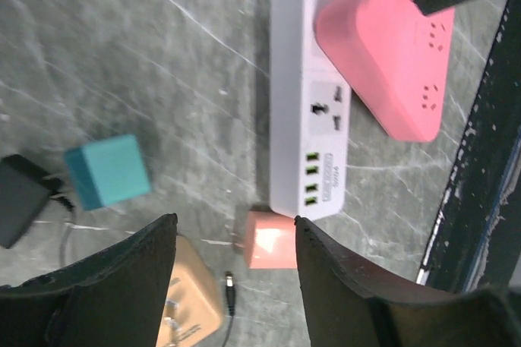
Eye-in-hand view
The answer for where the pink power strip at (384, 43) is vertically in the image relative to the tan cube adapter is up.
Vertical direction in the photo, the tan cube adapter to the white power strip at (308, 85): up.
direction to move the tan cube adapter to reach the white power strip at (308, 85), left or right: right
